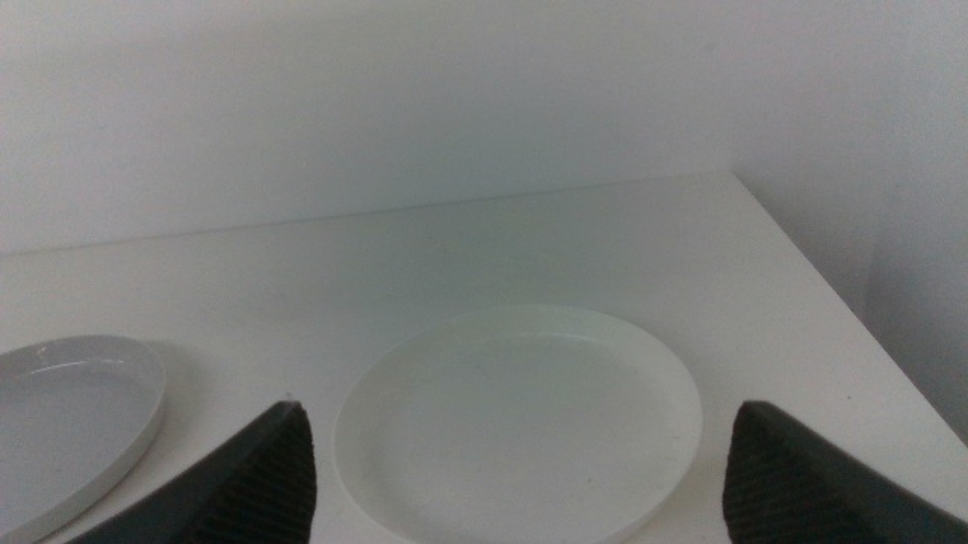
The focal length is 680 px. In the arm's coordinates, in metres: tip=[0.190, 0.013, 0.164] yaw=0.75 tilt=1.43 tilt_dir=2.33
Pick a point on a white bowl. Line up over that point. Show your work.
White bowl: at (518, 419)
Going straight down, the gripper lands: below the picture
Error right in the picture ~ -0.004 m
Error up in the picture ~ 0.194 m
Picture right, in the arm's axes = (cos(yaw), sin(yaw)) = (cos(0.75), sin(0.75)) = (0.732, 0.682)
Picture up, in the arm's axes = (-sin(yaw), cos(yaw)) = (-0.682, 0.732)
Move = error right * picture right + error up * picture up = -0.004 * (0.732, 0.682) + 0.194 * (-0.682, 0.732) = (-0.135, 0.139) m
New position = tip + move = (0.190, 0.013) + (-0.135, 0.139) = (0.055, 0.152) m
Length of the move = sqrt((-0.135)**2 + 0.139**2) = 0.194 m
Lined up before moving (within 0.02 m)? 0.194 >= 0.02, so no
